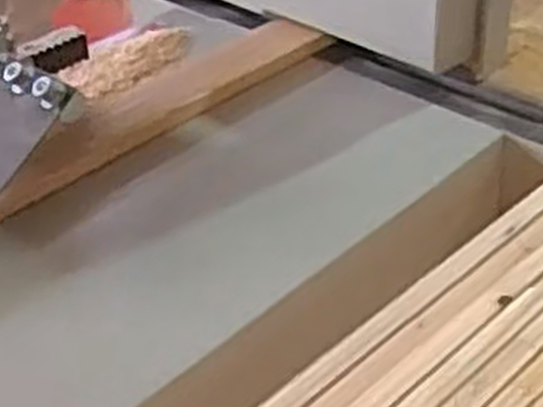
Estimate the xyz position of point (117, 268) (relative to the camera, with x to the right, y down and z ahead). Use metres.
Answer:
(-0.102, 0.042, 0.665)

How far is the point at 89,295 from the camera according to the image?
0.646 metres

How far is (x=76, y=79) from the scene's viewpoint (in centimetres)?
85.1

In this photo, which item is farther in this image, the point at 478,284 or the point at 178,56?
the point at 178,56

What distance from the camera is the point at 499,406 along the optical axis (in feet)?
1.558

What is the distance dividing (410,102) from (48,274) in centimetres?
33.0

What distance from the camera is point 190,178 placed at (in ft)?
2.423

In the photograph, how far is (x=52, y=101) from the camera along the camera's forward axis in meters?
0.659

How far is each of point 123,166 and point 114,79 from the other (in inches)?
5.38

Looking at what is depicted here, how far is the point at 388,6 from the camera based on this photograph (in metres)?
0.808

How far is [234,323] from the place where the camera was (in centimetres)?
63.7

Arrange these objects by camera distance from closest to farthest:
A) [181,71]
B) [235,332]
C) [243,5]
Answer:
1. [235,332]
2. [181,71]
3. [243,5]

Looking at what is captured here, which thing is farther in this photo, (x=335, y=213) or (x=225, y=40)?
(x=225, y=40)

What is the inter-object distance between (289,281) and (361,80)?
9.61 inches

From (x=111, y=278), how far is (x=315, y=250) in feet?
0.453

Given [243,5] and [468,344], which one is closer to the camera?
[468,344]

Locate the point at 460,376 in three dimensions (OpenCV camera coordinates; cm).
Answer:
(9.3, 8.5, 49.0)

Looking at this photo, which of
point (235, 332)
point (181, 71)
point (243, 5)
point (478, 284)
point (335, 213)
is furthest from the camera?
point (243, 5)

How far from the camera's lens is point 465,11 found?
2.614 feet

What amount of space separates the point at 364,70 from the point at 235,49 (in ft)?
0.392

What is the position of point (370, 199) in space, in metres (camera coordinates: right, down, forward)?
(0.073, -0.003, 0.724)

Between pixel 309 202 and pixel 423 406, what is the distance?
0.270 meters

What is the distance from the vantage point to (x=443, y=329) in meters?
0.513
